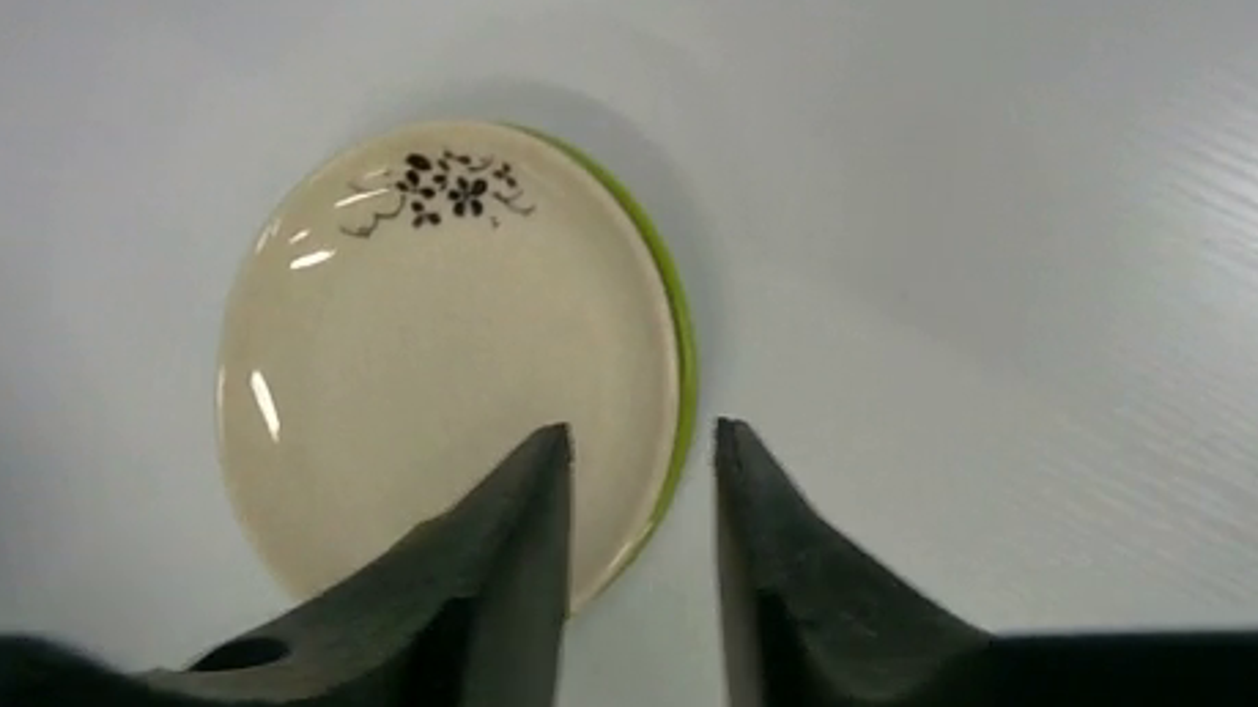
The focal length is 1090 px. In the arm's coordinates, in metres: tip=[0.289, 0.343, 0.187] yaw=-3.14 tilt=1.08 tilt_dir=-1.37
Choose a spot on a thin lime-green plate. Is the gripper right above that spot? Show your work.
Thin lime-green plate: at (686, 343)
Spot straight below the gripper: (849, 470)
Gap right in the image ≈ -0.040 m
Gap up in the image ≈ 0.034 m
Image right, in the arm's axes = (cos(yaw), sin(yaw)) = (cos(-3.14), sin(-3.14)) = (-1.000, -0.002)
Image up, in the arm's axes = (-sin(yaw), cos(yaw)) = (0.002, -1.000)
Move = gap right × image right + gap up × image up = -0.040 × (-1.000, -0.002) + 0.034 × (0.002, -1.000) = (0.040, -0.034) m
Goal = tip + move = (0.289, 0.343) + (0.040, -0.034) = (0.329, 0.309) m
Distance to move = √(0.040² + (-0.034)²) = 0.052 m
Lined up (within 0.02 m)? 0.052 ≥ 0.02, so no
